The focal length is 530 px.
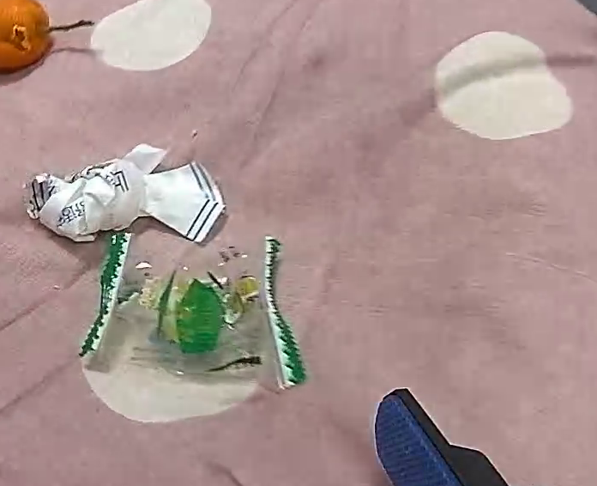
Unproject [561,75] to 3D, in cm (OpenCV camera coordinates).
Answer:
(13.4, -8.1, 23.0)

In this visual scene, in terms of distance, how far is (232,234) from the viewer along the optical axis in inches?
8.94

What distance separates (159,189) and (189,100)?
0.167 feet

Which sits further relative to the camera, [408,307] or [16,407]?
[408,307]

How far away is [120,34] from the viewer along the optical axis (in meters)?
0.270

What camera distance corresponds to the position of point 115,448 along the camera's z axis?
5.70 inches

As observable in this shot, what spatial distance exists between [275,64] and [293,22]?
31 mm

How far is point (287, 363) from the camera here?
0.178 metres

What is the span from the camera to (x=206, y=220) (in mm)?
233

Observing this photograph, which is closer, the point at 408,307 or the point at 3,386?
the point at 3,386

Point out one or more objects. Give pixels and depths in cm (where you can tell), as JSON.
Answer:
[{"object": "clear wrapper", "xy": [195, 315]}, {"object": "peel", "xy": [2, 40], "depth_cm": 24.5}, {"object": "crumpled wrapper", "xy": [113, 199], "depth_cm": 20.8}]

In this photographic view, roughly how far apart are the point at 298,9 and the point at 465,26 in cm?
9.0

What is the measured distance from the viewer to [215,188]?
24.2 cm

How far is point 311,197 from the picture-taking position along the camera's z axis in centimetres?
23.1

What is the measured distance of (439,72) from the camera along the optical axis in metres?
0.231

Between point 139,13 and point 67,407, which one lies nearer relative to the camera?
point 67,407

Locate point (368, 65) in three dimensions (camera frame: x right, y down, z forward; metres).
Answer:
(0.036, -0.084, 0.245)

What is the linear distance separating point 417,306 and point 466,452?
0.093 metres
